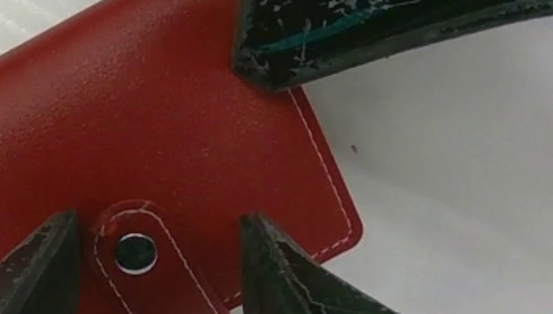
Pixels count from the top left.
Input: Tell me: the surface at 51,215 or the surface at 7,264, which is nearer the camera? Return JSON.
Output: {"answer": "surface at 7,264"}
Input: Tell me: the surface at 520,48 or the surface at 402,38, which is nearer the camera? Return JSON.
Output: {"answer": "surface at 402,38"}
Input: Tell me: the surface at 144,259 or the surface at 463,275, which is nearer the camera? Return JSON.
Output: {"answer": "surface at 144,259"}
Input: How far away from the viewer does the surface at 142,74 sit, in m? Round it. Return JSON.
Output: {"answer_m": 0.15}
